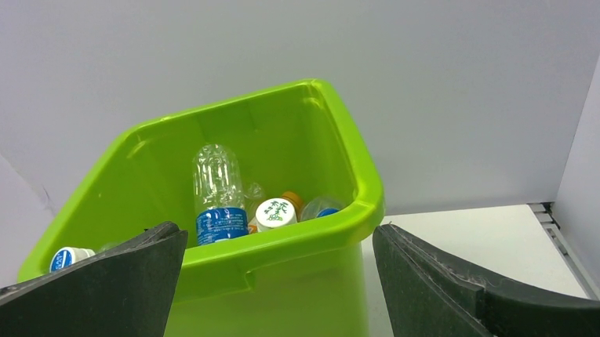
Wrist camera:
Prompt: In the photo, compared with the cap @ <276, 213>, is the tall lime-green plastic bin @ <267, 315> down or up?
Response: down

Prompt: For the plastic bottle @ <216, 172> to reach the location of the tall lime-green plastic bin @ <267, 315>, what distances along the camera's left/right, up/down and forward/back are needed?
Response: right by 74mm, down by 132mm, back by 150mm

Prompt: In this wrist-camera image, is the plastic bottle farther from the camera than the cap @ <276, 213> or closer to it?
Response: farther

Prompt: Robot gripper fingers open to 14mm: is the cap @ <276, 213> too wide to fit between them?
Response: yes

